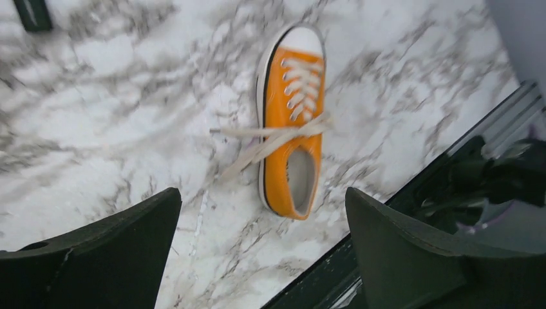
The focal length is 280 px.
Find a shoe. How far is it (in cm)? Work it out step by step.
Position in the image: (292, 117)
Edges: (258, 183), (293, 25)
Apparent size = sqrt((293 - 258)**2 + (183 - 25)**2) = 162 px
Actual size ~ 20.4 cm
Depth = focal length * actual size / apparent size = 280 * 20.4 / 162 = 35.3 cm
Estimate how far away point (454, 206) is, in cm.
48.6
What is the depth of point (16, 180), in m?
0.276
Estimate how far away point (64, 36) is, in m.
0.294
